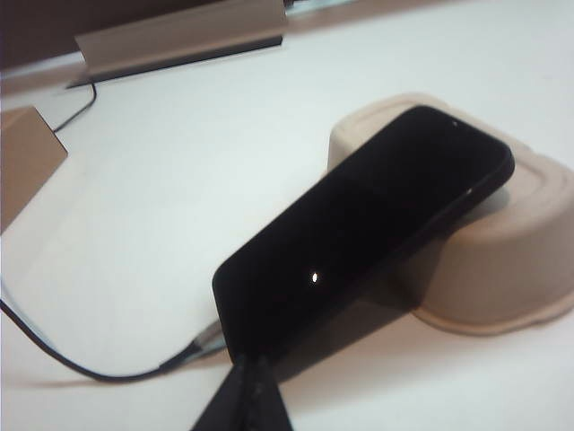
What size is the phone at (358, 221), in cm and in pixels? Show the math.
Real size ~ 16.3 cm
Endpoints: (223, 326), (477, 129)
Apparent size = sqrt((477 - 223)**2 + (326 - 129)**2) = 321 px
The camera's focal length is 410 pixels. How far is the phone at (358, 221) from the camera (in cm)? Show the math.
Depth = focal length * real size / apparent size = 410 * 16.3 / 321 = 20.8 cm
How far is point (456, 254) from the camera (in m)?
0.194
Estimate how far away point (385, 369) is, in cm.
20.2
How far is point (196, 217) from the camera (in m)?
0.330
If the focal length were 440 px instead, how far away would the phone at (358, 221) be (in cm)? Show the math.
Depth = focal length * real size / apparent size = 440 * 16.3 / 321 = 22.3 cm
